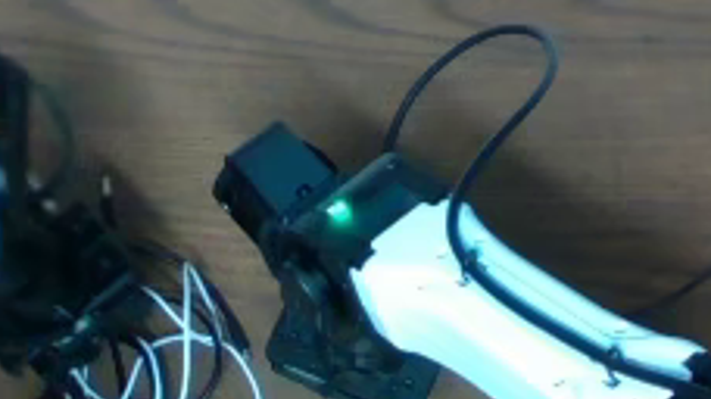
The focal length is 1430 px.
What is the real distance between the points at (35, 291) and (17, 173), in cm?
9.7
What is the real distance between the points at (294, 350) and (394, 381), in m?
0.063
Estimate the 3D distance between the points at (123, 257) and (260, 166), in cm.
12.8
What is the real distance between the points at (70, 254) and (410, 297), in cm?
26.9
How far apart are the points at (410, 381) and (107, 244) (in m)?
0.199
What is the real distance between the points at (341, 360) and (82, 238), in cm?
17.6
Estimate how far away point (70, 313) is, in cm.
84.5
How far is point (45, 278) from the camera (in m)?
0.808
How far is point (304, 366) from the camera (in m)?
0.858
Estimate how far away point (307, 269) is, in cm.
69.1
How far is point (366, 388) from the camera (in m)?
0.854
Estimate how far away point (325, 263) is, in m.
0.690
